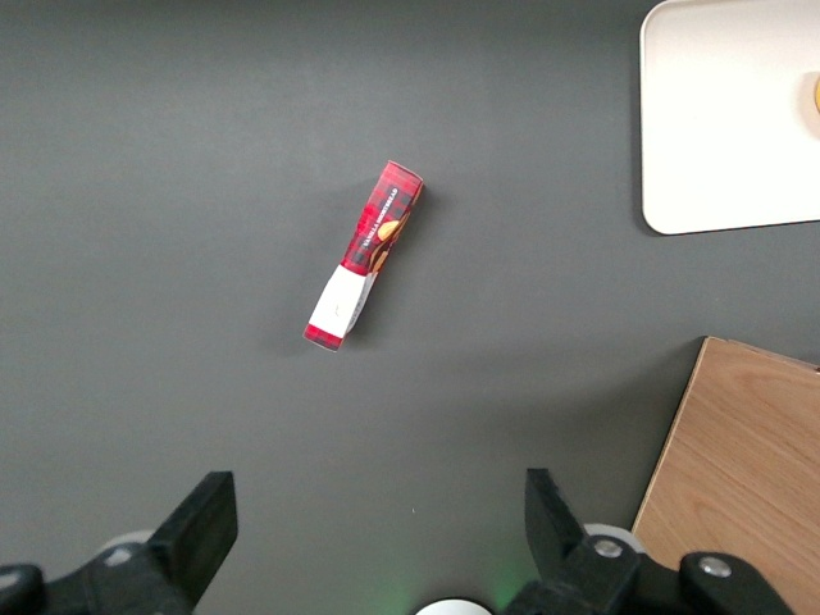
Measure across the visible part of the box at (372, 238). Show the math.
Actual span ≈ 21.0 cm
Edges: (320, 345), (407, 169)
Span in the image = √((407 - 320)² + (345 - 169)²) = 196 px
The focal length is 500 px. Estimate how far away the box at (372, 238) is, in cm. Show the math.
Depth = focal length × actual span / span in the image = 500 × 21.0 / 196 = 53.6 cm
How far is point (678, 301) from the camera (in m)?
0.636
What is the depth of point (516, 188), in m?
0.612
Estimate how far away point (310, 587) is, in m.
0.707
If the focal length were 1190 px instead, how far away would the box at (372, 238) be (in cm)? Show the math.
Depth = focal length × actual span / span in the image = 1190 × 21.0 / 196 = 127.5 cm
